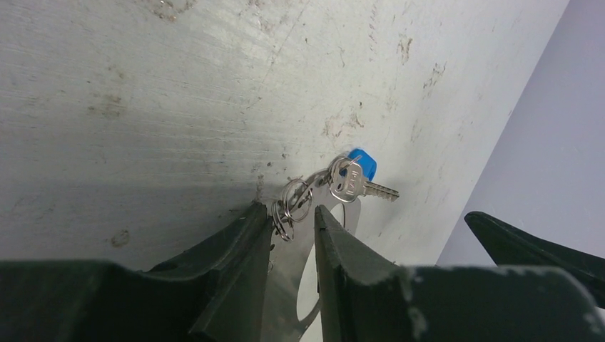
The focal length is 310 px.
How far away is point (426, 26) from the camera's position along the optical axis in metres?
0.204

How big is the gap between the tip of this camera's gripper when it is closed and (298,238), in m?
0.047

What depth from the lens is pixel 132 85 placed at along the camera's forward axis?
3.45 inches

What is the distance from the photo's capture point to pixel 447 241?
784 mm

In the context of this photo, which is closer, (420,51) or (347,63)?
(347,63)

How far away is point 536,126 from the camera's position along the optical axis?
66.1 cm

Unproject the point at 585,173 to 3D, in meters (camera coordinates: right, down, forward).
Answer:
(0.573, -0.003, 0.614)

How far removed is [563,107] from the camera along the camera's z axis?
63.4cm

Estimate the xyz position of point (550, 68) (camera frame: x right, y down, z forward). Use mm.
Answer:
(531, -227, 648)

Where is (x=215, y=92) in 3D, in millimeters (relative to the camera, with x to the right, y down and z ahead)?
(-30, -29, 108)

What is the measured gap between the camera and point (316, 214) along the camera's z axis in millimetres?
134

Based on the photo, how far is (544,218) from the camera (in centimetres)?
65.4

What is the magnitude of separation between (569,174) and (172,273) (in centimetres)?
80.8

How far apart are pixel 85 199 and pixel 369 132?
0.536 feet

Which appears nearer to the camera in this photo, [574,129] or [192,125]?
[192,125]

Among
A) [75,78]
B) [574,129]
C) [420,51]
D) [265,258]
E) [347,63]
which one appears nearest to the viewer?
[75,78]

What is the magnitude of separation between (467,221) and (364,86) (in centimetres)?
12.5

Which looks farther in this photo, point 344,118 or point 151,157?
point 344,118

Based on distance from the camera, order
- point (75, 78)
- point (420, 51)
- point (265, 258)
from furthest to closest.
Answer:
point (420, 51) → point (265, 258) → point (75, 78)

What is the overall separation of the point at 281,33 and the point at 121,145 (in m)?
0.070

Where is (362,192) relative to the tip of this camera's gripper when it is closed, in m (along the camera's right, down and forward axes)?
(0.045, -0.006, 0.052)

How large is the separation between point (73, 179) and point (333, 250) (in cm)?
7.6

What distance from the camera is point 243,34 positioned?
10.7 cm

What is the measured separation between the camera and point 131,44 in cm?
8.3

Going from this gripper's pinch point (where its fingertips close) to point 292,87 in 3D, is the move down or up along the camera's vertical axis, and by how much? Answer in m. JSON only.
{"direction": "up", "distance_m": 0.055}

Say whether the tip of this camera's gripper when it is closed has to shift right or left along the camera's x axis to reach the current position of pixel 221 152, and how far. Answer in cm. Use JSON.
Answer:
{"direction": "left", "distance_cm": 2.6}

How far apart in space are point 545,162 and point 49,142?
0.821 meters
